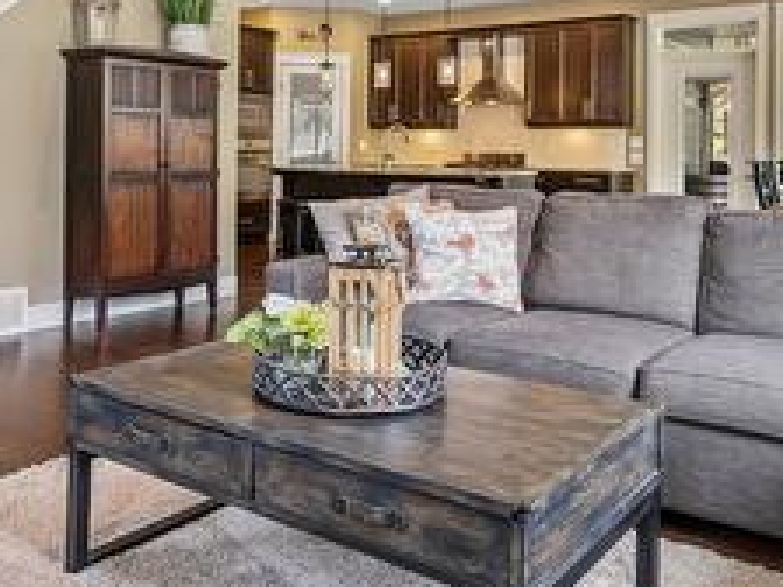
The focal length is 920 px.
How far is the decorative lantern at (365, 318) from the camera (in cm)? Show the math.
Opposite edges: (365, 244), (365, 377)
Actual size ≈ 29.9 cm
Size in the image = 377 - 244 = 133 px
Depth = focal length × actual size / size in the image = 920 × 29.9 / 133 = 206.8 cm
